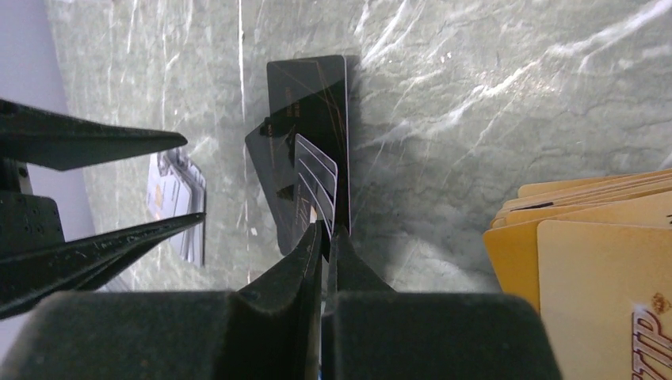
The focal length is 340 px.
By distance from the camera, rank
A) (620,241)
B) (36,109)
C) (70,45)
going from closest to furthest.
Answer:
(620,241) < (36,109) < (70,45)

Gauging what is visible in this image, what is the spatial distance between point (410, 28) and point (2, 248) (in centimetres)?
20.4

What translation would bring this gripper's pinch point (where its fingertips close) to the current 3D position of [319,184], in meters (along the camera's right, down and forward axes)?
(-0.005, -0.021, 0.018)

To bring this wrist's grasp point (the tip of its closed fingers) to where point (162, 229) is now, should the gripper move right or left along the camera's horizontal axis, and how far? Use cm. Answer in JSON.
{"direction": "left", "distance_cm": 9.2}

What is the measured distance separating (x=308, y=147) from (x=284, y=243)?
2.70 inches

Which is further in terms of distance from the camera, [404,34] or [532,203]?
[404,34]

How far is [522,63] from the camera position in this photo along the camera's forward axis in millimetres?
109

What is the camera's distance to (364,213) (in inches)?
6.65

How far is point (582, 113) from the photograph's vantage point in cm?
10.1

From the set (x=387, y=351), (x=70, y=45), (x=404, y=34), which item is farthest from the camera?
(x=70, y=45)

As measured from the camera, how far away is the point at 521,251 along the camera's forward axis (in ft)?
0.345

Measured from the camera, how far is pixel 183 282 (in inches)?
14.51

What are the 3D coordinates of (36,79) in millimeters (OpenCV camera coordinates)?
(-477, -170, 531)

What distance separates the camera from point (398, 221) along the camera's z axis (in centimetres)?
15.6

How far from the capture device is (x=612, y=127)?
0.097 m

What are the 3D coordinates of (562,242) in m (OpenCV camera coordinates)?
(0.062, 0.015, 0.096)

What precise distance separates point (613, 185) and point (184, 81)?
272mm

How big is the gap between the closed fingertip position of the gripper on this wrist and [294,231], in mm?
52

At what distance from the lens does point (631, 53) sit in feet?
0.299

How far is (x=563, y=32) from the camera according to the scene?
100mm

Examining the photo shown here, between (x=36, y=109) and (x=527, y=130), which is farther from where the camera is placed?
(x=36, y=109)

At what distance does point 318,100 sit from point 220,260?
0.189 metres

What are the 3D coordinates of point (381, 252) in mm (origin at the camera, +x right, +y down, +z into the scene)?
(19, 31, 167)

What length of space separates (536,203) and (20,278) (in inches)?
7.71

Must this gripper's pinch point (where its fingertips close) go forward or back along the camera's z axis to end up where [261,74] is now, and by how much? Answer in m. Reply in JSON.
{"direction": "forward", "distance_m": 0.049}

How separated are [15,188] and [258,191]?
0.127 metres

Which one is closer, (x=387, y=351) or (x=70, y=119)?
(x=387, y=351)
